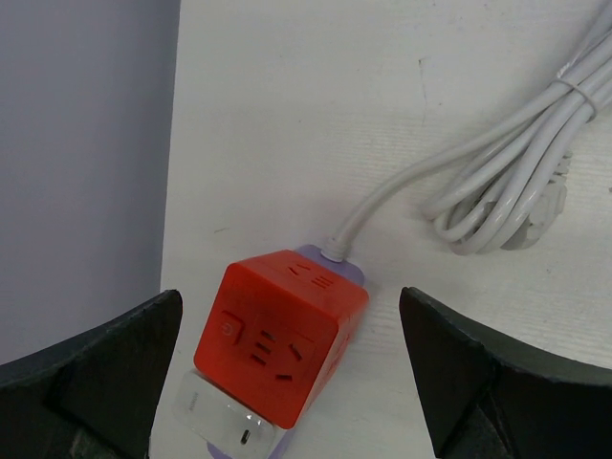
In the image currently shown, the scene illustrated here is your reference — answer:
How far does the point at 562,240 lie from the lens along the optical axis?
201mm

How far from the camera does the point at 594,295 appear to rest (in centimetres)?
19.8

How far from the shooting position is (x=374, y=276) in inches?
9.31

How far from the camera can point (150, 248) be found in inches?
11.75

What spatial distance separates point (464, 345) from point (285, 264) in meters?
0.11

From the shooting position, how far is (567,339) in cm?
20.3

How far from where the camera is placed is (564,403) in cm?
5.6

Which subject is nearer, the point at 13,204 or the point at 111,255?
the point at 13,204

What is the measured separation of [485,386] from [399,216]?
0.16 meters

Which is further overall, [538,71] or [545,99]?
[538,71]

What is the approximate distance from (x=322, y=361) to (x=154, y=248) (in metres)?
0.20

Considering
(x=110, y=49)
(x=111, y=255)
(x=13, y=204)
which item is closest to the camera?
(x=13, y=204)

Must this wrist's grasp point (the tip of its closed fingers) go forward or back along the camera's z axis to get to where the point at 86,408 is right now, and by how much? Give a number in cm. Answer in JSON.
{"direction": "back", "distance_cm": 6.6}

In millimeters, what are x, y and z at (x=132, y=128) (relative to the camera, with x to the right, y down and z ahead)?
(-140, -81, 288)

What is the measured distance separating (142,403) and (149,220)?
0.21m

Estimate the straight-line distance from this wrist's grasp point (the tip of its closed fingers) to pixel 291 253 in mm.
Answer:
64

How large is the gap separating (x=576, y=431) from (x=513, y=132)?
0.17 metres

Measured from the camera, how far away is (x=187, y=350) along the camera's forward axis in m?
0.29

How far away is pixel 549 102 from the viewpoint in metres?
0.17

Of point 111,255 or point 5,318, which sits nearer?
point 5,318

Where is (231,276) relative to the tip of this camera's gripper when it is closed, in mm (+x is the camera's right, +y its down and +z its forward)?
(-28, -4, 21)

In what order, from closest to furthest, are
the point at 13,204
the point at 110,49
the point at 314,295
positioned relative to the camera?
1. the point at 314,295
2. the point at 13,204
3. the point at 110,49

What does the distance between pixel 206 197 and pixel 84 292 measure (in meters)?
0.12

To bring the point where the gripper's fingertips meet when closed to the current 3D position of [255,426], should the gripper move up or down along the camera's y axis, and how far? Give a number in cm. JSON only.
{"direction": "down", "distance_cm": 6.6}

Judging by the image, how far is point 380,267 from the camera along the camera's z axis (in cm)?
23.5

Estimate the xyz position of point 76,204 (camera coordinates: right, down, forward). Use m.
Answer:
(-0.165, -0.020, 0.257)

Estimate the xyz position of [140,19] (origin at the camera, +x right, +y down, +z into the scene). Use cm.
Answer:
(-13.0, -16.0, 27.7)
